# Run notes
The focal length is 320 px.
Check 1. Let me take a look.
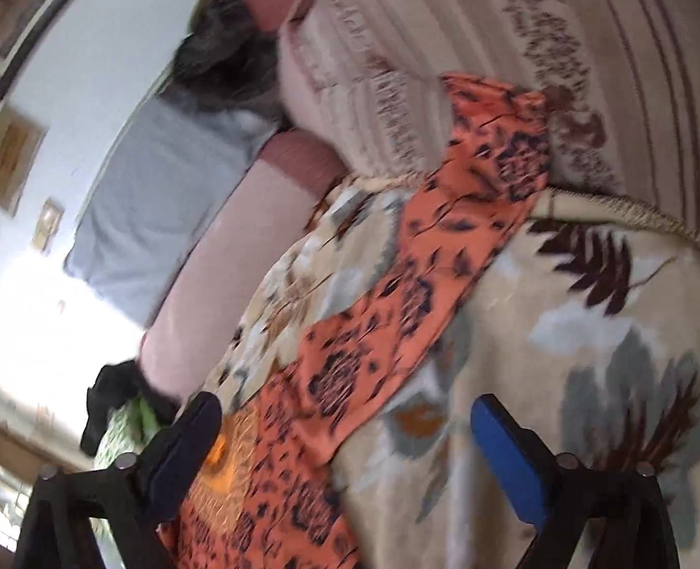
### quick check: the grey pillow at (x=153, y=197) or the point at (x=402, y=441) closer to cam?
The point at (x=402, y=441)

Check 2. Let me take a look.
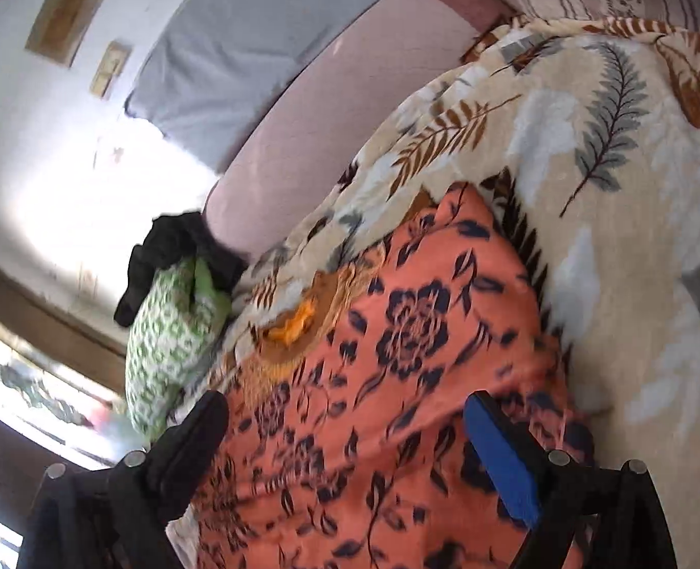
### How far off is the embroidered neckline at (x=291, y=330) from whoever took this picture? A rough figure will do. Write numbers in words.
Forty centimetres

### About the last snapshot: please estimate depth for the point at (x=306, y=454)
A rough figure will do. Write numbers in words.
Twenty-three centimetres

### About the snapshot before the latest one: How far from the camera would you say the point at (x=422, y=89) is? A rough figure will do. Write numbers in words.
Thirty-two centimetres

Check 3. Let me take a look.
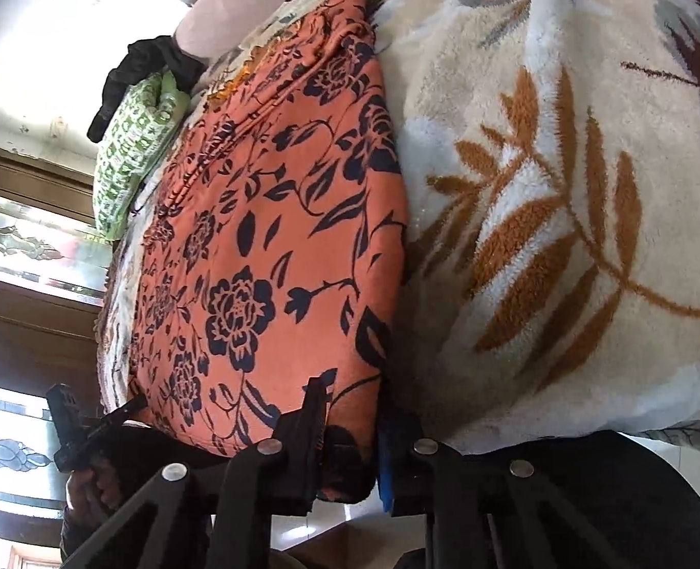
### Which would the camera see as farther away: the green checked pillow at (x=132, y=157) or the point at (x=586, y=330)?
The green checked pillow at (x=132, y=157)

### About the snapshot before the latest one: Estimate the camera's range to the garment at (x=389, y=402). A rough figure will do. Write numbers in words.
Twenty centimetres

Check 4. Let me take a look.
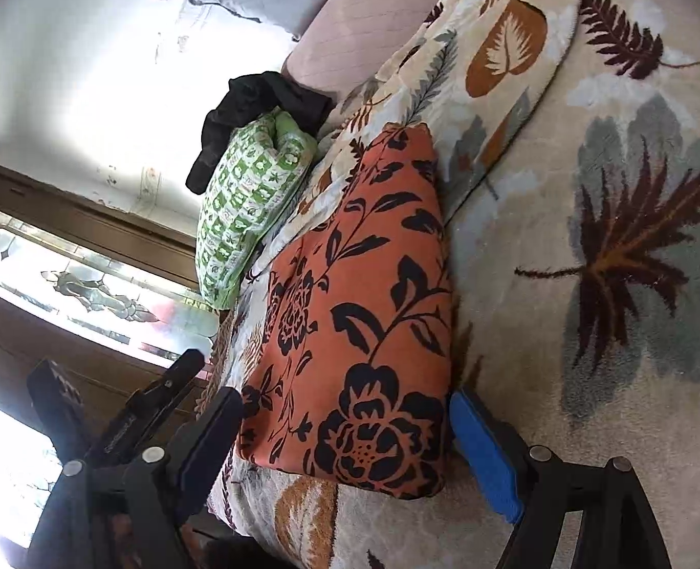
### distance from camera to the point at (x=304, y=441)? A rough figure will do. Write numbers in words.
Seventeen centimetres

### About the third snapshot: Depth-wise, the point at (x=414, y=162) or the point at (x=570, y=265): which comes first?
The point at (x=570, y=265)

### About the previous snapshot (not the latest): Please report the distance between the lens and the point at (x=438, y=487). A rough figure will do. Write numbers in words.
Six centimetres

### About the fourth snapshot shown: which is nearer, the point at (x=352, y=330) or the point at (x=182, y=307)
The point at (x=352, y=330)

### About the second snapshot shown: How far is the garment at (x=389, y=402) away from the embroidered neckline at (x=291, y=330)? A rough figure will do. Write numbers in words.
Twenty-two centimetres

